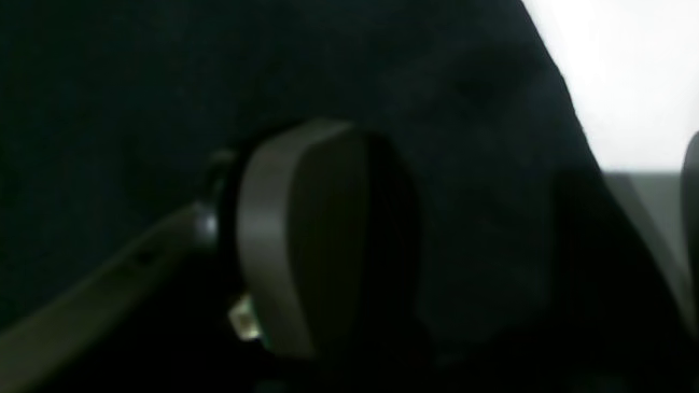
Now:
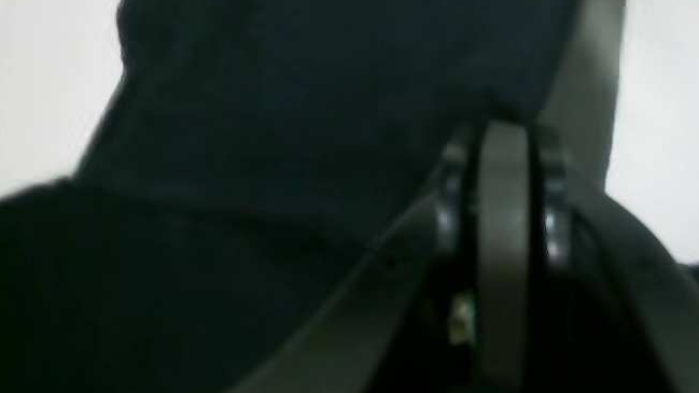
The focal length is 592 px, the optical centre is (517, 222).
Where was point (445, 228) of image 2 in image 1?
on the gripper
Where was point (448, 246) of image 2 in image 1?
on the gripper
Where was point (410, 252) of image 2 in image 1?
on the gripper
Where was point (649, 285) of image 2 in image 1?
on the gripper
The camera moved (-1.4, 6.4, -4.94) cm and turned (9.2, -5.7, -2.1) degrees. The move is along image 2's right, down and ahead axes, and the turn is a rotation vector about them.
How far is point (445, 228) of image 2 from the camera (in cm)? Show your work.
Match in image 1: it moves with the camera, so can't triangulate
Depth by eye ≈ 9.4 cm
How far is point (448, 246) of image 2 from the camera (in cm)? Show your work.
Match in image 1: it moves with the camera, so can't triangulate
Depth by eye ≈ 9.3 cm
